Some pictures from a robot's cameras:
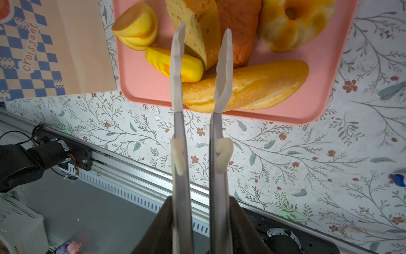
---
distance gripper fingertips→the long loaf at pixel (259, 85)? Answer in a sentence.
I estimate 6.2 inches.
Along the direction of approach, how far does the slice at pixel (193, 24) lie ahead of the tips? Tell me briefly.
4.9 inches forward.
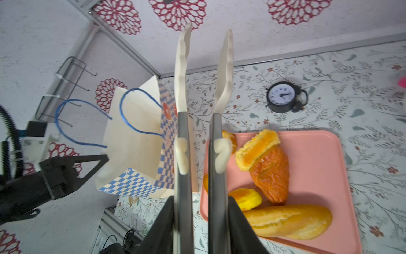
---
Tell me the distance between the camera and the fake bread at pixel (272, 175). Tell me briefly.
Maybe 14.0 inches.
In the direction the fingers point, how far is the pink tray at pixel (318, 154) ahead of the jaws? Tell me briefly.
Close to 9.3 inches.
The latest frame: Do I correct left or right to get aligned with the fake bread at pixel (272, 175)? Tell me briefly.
Looks like right.
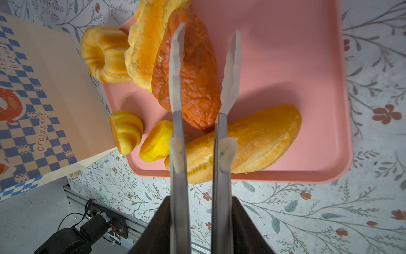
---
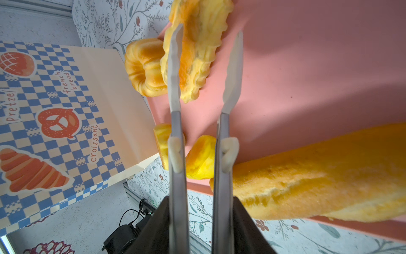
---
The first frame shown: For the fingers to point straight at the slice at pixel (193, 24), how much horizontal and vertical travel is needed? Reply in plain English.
0.3 inches to the left and 4.3 inches up, then it's aligned.
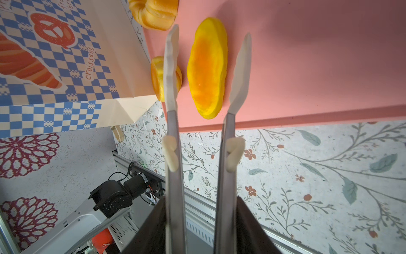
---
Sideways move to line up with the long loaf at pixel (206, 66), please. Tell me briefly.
0.3 inches to the right, roughly.
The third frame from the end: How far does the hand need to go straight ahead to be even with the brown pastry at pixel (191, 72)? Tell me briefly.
About 3.9 inches along the axis.
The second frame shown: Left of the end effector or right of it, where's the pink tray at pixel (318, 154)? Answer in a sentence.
Pretty sure it's right.
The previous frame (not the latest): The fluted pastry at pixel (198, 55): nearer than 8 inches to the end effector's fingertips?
Yes
